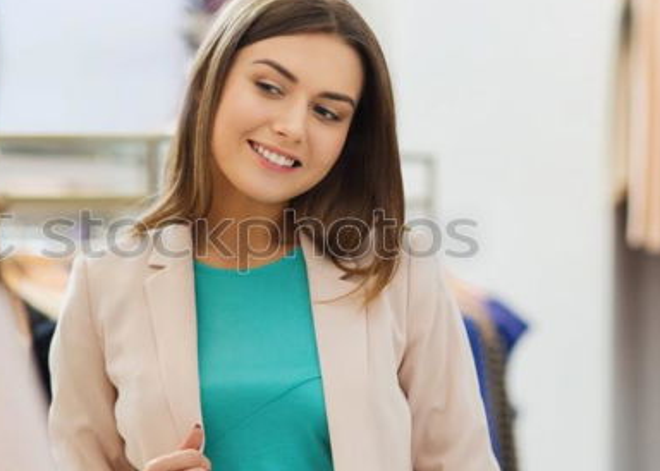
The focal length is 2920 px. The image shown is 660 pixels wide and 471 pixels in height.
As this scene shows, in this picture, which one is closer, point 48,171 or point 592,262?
point 48,171

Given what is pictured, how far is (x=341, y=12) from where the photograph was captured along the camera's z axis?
1967mm

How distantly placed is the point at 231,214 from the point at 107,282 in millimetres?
103

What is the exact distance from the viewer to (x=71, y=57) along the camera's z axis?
232 inches

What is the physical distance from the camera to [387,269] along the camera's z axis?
80.5 inches

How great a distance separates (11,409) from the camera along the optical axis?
144 cm

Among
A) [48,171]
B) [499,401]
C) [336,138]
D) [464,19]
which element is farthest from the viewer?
[464,19]

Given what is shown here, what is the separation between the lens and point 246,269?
2.08 metres

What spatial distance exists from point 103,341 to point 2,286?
41 cm

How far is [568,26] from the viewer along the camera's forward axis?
469 centimetres

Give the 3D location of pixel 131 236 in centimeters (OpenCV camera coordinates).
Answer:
(-14, 0, 211)

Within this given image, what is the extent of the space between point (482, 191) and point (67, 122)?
1.40 metres

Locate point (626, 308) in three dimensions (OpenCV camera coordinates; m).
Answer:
(0.57, 0.14, 5.64)

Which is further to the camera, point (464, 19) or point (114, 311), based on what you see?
point (464, 19)

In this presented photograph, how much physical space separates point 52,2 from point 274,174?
3.84m

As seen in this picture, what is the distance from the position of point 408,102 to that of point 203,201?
2.60 metres

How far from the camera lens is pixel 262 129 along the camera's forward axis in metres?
1.98

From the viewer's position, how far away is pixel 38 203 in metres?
3.18

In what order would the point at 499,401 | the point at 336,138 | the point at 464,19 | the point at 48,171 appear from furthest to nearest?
the point at 464,19
the point at 48,171
the point at 499,401
the point at 336,138

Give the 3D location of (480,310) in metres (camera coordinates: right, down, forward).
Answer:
(0.16, 0.08, 3.06)

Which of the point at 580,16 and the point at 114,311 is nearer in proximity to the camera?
the point at 114,311

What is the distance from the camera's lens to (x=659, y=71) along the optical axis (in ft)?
16.4

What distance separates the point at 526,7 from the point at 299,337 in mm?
2700
